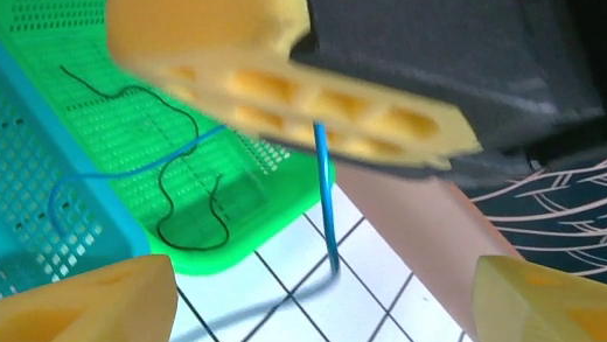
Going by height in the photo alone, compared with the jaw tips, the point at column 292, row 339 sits lower.
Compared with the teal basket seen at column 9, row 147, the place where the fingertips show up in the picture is lower.
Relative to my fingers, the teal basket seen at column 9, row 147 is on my left.
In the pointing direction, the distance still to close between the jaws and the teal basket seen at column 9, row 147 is 23.7 centimetres.
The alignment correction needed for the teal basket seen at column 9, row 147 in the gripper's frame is 24.3 centimetres left and 11.4 centimetres down.
